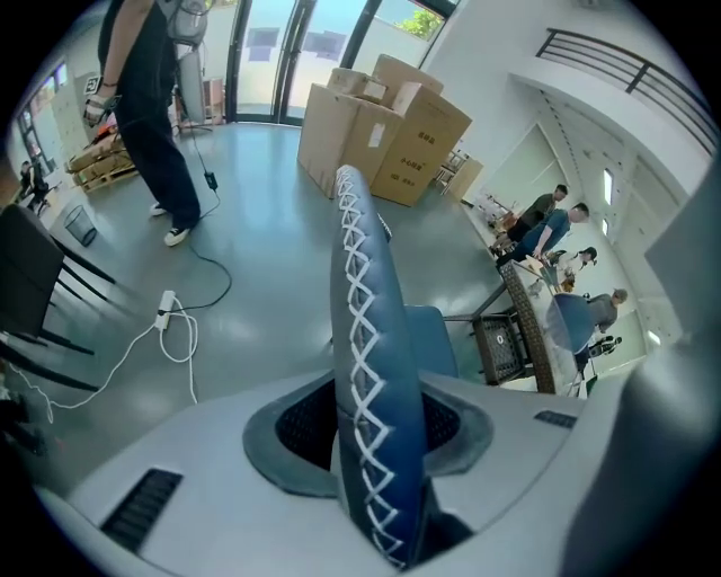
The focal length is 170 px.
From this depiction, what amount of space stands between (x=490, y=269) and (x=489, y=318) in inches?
59.37

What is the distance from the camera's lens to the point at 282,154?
1.504 m

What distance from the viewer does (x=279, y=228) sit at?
1059 millimetres

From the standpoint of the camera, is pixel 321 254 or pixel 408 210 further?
pixel 408 210

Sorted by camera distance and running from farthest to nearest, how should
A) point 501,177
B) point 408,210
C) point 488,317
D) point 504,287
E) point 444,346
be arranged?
point 501,177 → point 408,210 → point 488,317 → point 504,287 → point 444,346

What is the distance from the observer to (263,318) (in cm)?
77.1

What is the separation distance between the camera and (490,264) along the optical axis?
2.054m

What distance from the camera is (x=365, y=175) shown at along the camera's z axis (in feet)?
4.435

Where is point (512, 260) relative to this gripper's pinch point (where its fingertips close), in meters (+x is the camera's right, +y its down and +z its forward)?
(0.615, -0.165, 0.466)

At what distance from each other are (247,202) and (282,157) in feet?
2.883

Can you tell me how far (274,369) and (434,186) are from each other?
3.310 meters

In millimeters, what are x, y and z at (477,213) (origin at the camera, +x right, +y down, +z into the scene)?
(2884, -1873, 3646)

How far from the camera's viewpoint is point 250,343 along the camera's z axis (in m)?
0.696

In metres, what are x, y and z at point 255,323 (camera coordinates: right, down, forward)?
(-0.526, 0.179, 0.744)

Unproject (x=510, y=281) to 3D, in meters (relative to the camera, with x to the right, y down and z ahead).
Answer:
(0.602, -0.026, 0.566)

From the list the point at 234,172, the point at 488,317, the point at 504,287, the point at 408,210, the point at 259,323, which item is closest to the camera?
the point at 504,287

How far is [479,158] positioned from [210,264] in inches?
173.10

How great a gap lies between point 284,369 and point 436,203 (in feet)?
8.714

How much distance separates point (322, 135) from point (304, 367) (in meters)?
1.635

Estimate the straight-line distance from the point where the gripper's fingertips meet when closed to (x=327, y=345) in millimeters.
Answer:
770

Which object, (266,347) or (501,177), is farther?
(501,177)

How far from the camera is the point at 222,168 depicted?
44.75 inches

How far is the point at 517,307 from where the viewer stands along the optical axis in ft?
1.738

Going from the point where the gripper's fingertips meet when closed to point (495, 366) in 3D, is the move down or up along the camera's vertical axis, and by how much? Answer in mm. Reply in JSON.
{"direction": "down", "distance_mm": 349}

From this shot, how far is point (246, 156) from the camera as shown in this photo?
4.333ft

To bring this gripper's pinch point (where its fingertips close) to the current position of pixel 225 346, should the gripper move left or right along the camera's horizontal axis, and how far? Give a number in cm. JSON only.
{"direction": "left", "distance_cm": 64.3}

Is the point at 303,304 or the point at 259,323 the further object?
the point at 303,304
